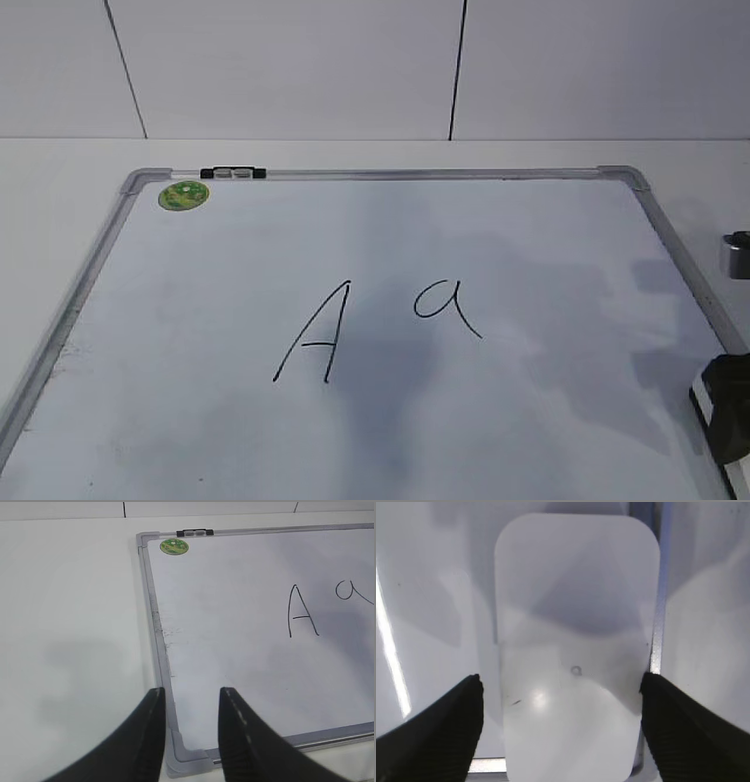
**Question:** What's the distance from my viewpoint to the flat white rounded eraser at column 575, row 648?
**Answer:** 4.7in.

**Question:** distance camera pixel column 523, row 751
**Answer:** 5.4in.

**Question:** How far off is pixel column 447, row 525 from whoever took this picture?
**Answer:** 5.1in.

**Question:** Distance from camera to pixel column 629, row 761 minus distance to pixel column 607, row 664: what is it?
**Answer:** 0.8in.

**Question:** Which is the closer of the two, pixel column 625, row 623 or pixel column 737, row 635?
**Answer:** Pixel column 625, row 623.

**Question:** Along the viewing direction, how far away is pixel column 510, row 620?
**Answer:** 4.5in.

